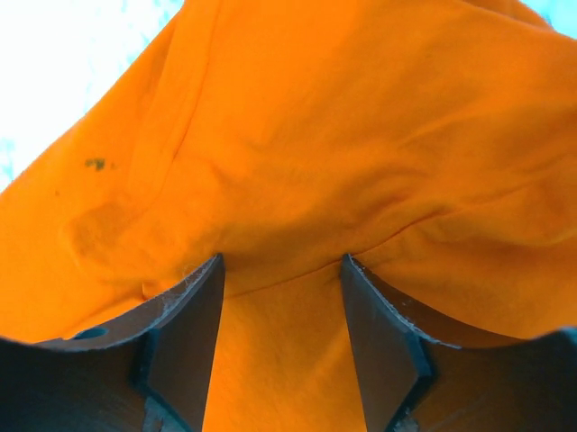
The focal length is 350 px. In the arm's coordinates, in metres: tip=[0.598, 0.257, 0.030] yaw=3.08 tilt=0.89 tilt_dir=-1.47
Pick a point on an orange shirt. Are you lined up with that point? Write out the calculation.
Orange shirt: pixel (281, 135)
Going straight down, the gripper lands at: (284, 264)
Offset right in the picture ≈ 0.001 m
Offset up in the picture ≈ 0.055 m
Picture right, in the arm's axes = (cos(yaw), sin(yaw)) = (cos(3.08), sin(3.08)) = (-0.998, 0.062)
Picture up, in the arm's axes = (-sin(yaw), cos(yaw)) = (-0.062, -0.998)
Move = offset right * picture right + offset up * picture up = 0.001 * (-0.998, 0.062) + 0.055 * (-0.062, -0.998) = (-0.004, -0.055) m
New position = tip + move = (0.598, 0.257) + (-0.004, -0.055) = (0.594, 0.202) m
Length of the move = sqrt((-0.004)^2 + (-0.055)^2) = 0.055 m
Lined up (within 0.02 m)? 0.055 >= 0.02, so no
